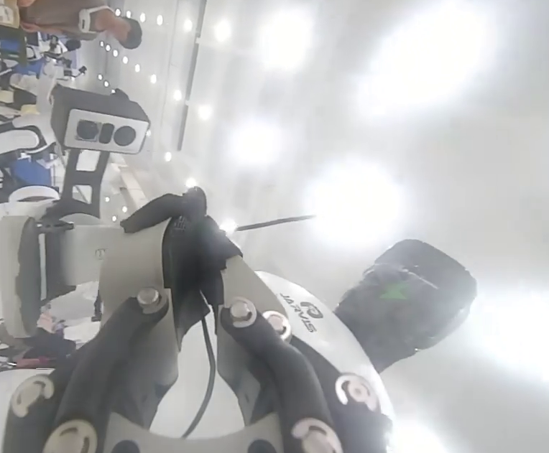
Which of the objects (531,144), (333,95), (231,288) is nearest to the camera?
(231,288)

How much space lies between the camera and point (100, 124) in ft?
0.657

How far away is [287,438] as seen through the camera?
0.067 meters

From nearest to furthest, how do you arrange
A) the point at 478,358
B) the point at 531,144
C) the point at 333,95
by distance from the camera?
the point at 531,144, the point at 478,358, the point at 333,95

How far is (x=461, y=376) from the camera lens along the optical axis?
8.777ft

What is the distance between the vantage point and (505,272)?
7.940 feet

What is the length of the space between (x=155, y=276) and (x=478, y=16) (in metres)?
2.876

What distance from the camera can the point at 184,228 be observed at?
121 millimetres

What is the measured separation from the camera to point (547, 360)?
2192mm

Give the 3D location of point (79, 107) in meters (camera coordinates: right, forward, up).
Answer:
(-0.128, 0.187, 0.078)

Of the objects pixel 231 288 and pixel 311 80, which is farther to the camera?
pixel 311 80

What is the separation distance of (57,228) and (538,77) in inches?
107.71

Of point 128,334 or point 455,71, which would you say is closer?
point 128,334

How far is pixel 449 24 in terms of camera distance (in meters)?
2.372

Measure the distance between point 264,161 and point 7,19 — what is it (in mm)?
3007

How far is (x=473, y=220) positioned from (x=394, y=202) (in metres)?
0.511

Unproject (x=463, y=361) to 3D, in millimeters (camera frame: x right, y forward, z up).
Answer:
(1276, 2648, -968)

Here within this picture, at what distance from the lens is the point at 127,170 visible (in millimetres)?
6667

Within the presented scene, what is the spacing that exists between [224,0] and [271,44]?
1633mm

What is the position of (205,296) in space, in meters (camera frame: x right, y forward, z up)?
(-0.028, 0.121, -0.027)

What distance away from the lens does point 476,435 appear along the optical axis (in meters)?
2.622

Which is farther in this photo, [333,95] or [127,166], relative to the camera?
[127,166]

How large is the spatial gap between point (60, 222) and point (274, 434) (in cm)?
19.3
